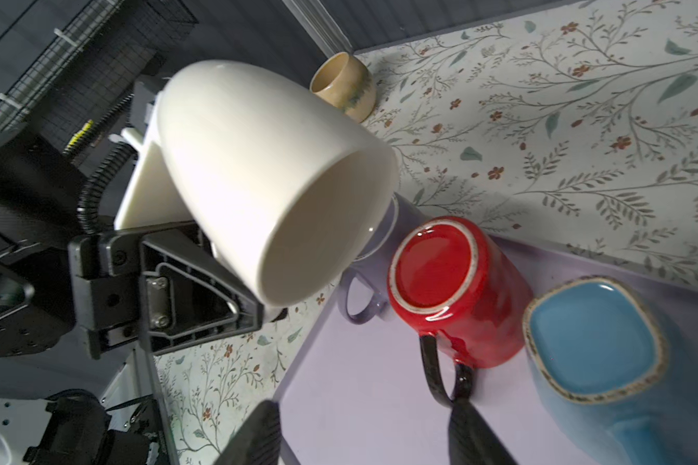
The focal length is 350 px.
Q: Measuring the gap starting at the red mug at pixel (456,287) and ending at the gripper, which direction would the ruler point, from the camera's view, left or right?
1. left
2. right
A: 1. left
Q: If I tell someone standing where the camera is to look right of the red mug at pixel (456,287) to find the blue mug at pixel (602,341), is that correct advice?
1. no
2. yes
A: 2. yes
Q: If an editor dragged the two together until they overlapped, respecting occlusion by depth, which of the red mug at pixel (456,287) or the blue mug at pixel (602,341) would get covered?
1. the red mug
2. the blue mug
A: 1. the red mug
